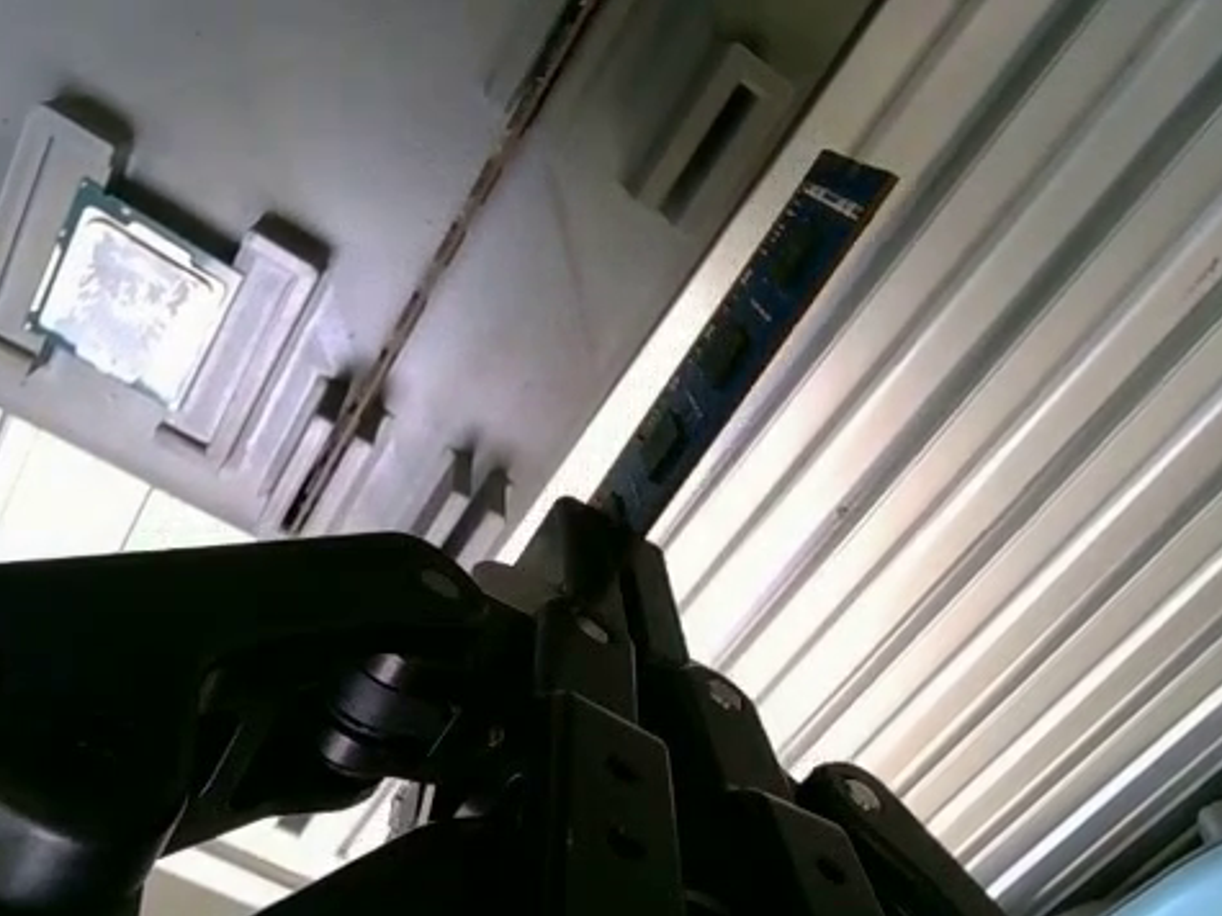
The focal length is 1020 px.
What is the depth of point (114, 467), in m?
0.264
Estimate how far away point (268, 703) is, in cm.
9.5
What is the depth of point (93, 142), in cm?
20.9
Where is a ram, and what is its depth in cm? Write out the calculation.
Location: (749, 317)
Edge pixels: (621, 514), (859, 165)
Apparent size = sqrt((859 - 621)^2 + (514 - 165)^2) = 422 px
Physical size ≈ 5.8 cm
Depth = focal length * physical size / apparent size = 1020 * 5.8 / 422 = 14.0 cm
